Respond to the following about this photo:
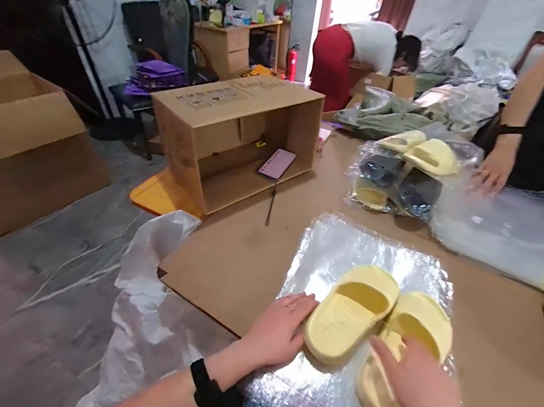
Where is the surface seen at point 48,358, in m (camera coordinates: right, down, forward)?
(-0.918, 0.640, 0.990)

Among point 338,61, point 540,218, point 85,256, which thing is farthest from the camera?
point 338,61

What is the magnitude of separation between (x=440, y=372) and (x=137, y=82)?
2335mm

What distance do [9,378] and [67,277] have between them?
0.440 metres

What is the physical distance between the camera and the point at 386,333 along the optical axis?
0.455 meters

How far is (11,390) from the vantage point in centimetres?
93.1

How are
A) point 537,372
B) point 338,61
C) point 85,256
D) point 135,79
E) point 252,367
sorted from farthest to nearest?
point 338,61 > point 135,79 > point 85,256 > point 537,372 > point 252,367

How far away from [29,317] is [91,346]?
332 mm

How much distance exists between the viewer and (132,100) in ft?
5.397

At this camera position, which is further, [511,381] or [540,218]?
[540,218]

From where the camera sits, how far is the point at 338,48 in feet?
6.687

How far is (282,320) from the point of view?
438 mm

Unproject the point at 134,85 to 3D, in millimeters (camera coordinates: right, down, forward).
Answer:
(-1046, -898, 1827)

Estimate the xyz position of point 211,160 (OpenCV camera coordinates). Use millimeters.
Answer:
(-225, -160, 895)

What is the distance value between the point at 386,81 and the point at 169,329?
2.418 meters

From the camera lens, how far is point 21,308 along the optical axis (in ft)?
3.577

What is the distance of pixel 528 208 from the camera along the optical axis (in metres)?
0.784

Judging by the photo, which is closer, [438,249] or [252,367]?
[252,367]

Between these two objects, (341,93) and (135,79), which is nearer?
(135,79)

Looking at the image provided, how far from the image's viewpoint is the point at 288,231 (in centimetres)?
65.6

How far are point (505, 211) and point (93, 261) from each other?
184.4cm

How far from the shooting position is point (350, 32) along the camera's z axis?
1.920 metres

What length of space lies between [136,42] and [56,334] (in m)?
2.316
